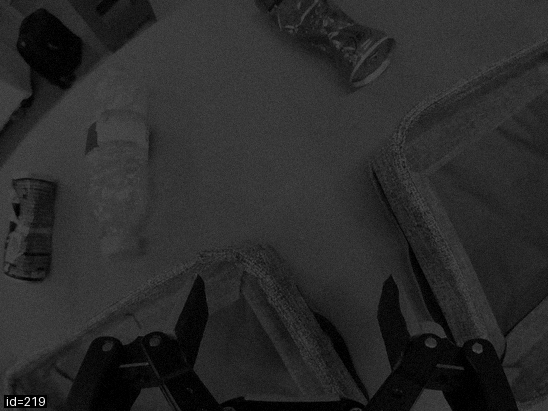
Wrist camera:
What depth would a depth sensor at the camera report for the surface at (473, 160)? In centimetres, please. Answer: 21.7 centimetres from the camera.
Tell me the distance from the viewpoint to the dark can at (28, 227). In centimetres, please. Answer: I'd estimate 23.8 centimetres.
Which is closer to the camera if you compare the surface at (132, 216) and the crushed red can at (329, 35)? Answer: The crushed red can at (329, 35) sits closer.
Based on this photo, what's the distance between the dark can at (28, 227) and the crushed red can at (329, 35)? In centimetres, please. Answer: Around 32.3 centimetres.
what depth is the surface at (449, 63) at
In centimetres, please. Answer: 23.2 centimetres from the camera.
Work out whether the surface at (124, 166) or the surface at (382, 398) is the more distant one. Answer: The surface at (124, 166), it's more distant.
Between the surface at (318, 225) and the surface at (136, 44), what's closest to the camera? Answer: Looks like the surface at (318, 225).
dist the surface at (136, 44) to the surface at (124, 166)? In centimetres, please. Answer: Straight line: 15.8 centimetres.
